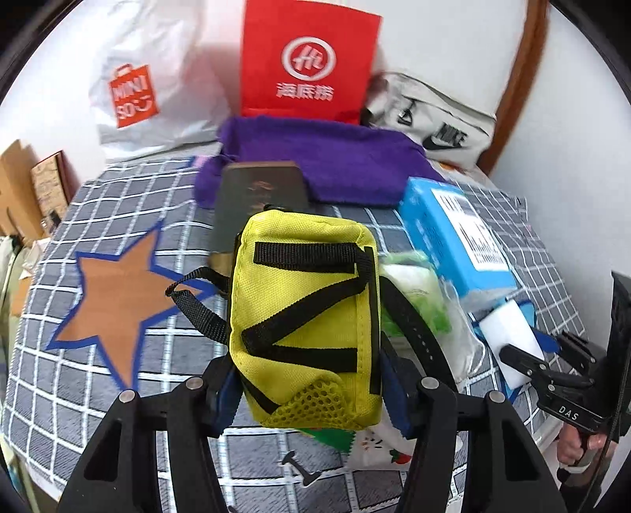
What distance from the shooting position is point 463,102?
0.354 metres

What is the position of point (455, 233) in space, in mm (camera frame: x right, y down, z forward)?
(143, -41, 208)

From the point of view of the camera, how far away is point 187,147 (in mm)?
334

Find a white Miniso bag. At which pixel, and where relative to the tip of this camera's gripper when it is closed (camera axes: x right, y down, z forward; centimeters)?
(146,99), offset (-23.7, -28.6, 8.6)

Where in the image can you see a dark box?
(256,197)

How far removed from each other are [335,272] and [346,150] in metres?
0.350

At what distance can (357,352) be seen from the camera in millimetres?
96

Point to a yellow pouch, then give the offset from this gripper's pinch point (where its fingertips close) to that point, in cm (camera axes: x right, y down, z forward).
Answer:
[308,316], offset (-0.1, -1.8, -3.7)

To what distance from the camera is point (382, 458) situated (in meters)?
0.131

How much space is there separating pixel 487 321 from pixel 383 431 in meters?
0.148

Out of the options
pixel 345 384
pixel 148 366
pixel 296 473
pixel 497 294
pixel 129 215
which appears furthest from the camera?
pixel 129 215

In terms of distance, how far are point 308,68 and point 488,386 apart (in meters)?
0.505

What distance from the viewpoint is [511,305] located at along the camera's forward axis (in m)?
0.179

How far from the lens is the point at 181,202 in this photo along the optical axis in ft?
0.837

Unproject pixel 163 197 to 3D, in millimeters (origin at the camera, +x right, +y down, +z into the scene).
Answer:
(-191, -100, 260)

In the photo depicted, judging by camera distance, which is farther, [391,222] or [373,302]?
[391,222]

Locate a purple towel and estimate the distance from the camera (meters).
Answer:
[323,158], 0.349 meters

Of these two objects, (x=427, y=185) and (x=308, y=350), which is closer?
(x=308, y=350)

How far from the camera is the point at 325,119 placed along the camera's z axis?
38.3 cm

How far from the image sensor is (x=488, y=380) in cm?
18.0

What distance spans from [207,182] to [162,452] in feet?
0.838
